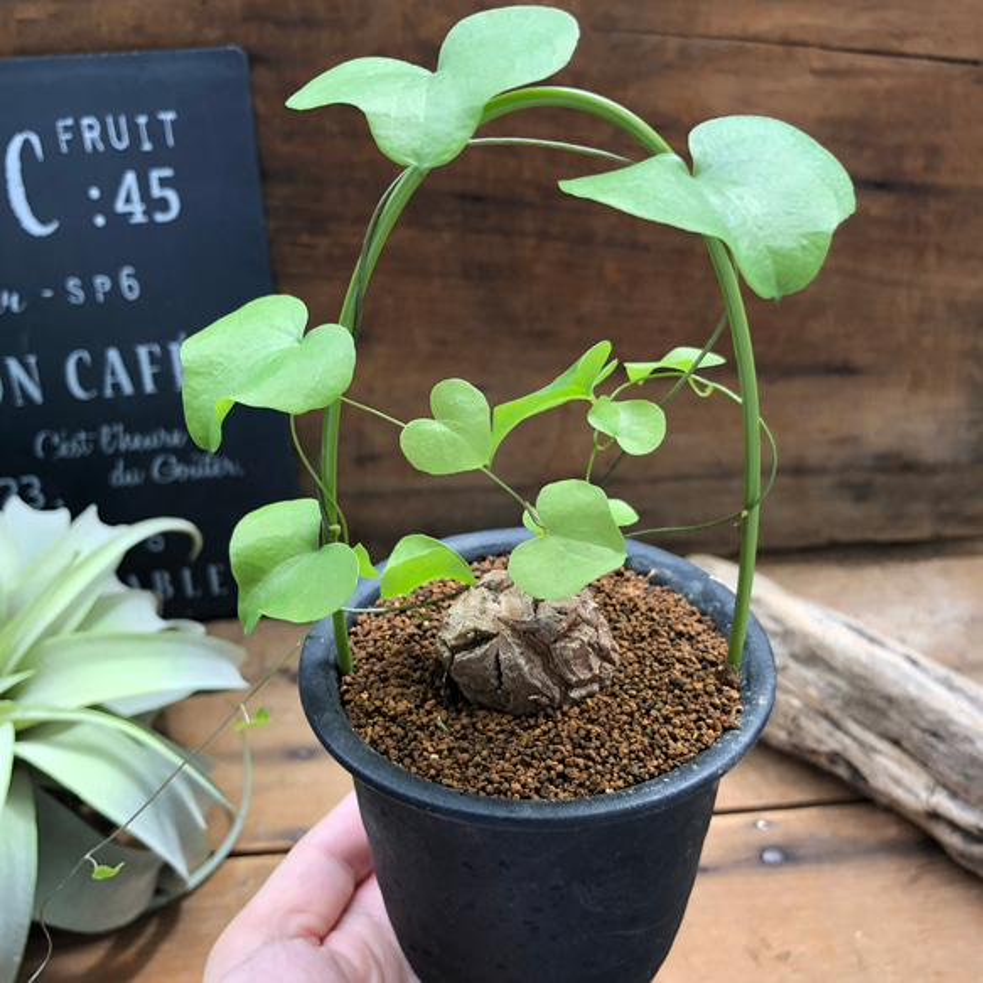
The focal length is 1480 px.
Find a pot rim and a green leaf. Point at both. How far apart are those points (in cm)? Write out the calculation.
Pot rim: at (545, 810), depth ~ 33.2 cm
Green leaf: at (452, 88), depth ~ 28.2 cm
Gap in the image plane ~ 14.9 cm
Depth gap = 33.2 - 28.2 = 5.0 cm
Distance = sqrt(gap in the image plane**2 + depth gap**2) = sqrt(14.9**2 + 5.0**2) = 15.7 cm
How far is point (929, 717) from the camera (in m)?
0.48
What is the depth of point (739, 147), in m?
0.30
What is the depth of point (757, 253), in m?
0.28
